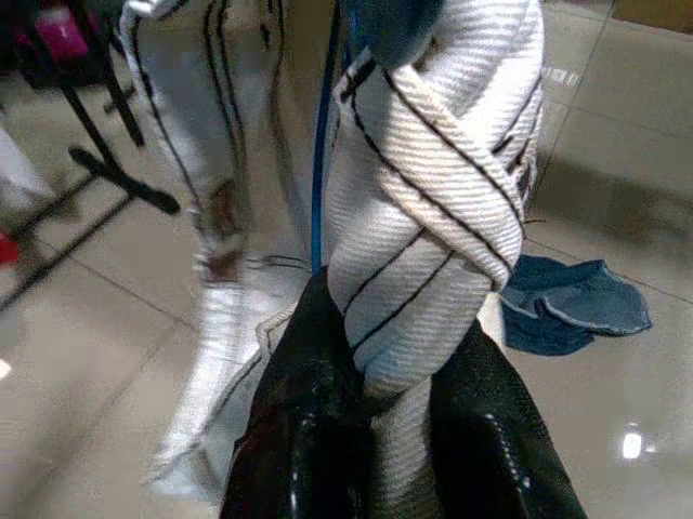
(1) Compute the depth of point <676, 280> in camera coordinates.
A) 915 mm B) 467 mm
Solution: A) 915 mm
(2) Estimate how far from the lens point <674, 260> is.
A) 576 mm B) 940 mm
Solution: B) 940 mm
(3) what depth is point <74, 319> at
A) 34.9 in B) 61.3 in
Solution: A) 34.9 in
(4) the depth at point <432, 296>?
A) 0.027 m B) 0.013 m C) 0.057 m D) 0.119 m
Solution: C) 0.057 m
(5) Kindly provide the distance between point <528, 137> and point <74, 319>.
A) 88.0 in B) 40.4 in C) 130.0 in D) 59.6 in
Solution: B) 40.4 in
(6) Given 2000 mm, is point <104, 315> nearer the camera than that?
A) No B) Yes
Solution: B) Yes
